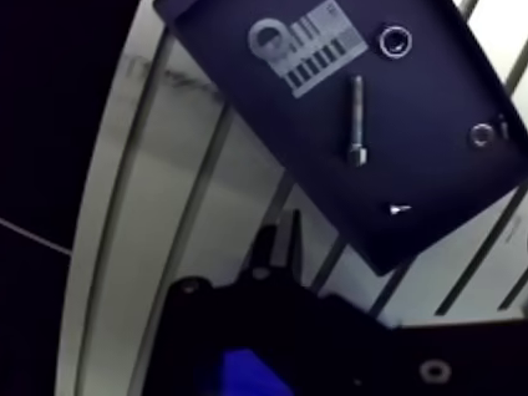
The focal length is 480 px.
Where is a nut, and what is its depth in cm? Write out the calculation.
Location: (392, 41)
Endpoints: (377, 42), (411, 42)
Span in pixels = 411 − 377 = 34 px
Physical span ≈ 1.9 cm
Distance from the camera = focal length × physical span ÷ span in pixels = 480 × 1.9 ÷ 34 = 26.8 cm
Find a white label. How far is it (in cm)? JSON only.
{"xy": [305, 44], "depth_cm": 25.9}
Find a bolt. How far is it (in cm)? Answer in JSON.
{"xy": [358, 118], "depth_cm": 26.8}
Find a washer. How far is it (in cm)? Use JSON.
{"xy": [483, 133], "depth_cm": 28.9}
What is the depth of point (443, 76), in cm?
27.3
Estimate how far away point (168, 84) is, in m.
0.267
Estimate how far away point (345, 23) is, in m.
0.256
